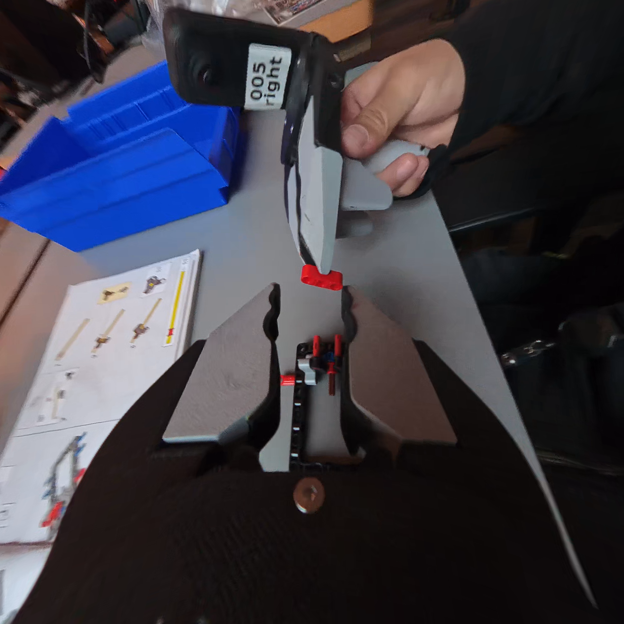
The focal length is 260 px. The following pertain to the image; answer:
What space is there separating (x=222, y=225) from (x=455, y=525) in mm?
341

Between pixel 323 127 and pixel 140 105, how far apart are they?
43.2 centimetres

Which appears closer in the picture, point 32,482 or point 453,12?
point 32,482

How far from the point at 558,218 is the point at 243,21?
15.45 inches

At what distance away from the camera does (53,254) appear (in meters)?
0.419

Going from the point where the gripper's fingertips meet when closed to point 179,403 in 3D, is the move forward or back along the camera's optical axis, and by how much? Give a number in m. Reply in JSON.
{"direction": "back", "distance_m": 0.081}

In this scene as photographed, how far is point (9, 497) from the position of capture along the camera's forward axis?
22.7 cm

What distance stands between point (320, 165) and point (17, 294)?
20.88 inches

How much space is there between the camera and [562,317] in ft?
0.665

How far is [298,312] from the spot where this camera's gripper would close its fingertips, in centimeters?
8.3

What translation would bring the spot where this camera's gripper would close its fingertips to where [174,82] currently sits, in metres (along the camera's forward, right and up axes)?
(0.019, -0.089, 0.135)

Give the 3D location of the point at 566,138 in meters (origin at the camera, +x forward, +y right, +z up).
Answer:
(0.276, 0.268, 0.183)

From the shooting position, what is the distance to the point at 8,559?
0.634 feet

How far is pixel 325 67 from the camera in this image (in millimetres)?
138

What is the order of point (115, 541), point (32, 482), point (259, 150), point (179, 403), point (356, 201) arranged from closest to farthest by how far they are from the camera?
point (115, 541)
point (179, 403)
point (356, 201)
point (32, 482)
point (259, 150)

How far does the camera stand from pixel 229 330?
0.322 ft

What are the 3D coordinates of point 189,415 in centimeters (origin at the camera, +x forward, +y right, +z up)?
(6.8, -3.2, -2.7)

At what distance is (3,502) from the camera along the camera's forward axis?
22.7 cm

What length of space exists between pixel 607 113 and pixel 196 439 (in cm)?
46.8

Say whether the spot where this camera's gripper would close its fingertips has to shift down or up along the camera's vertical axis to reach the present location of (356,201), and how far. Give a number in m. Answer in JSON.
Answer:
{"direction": "up", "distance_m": 0.049}

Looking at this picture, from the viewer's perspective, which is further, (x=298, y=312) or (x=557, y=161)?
(x=557, y=161)

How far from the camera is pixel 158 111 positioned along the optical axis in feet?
1.326

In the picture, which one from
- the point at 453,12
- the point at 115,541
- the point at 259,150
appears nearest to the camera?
the point at 115,541

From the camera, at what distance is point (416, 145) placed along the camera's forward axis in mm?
200

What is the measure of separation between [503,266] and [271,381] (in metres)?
0.339

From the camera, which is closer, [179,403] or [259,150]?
[179,403]

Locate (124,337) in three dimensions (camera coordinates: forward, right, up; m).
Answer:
(0.278, -0.199, -0.027)
